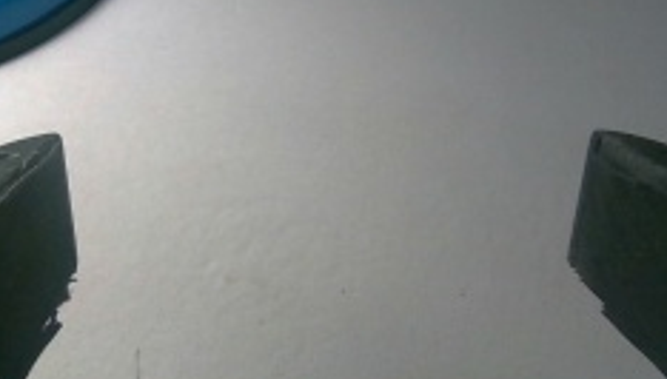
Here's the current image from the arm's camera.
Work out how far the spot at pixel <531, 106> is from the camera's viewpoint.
7.3 inches
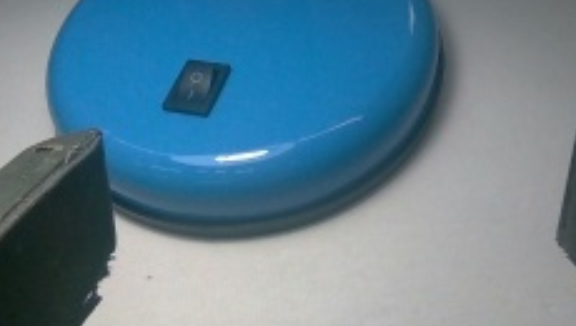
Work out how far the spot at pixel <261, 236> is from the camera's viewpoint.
6.7 inches
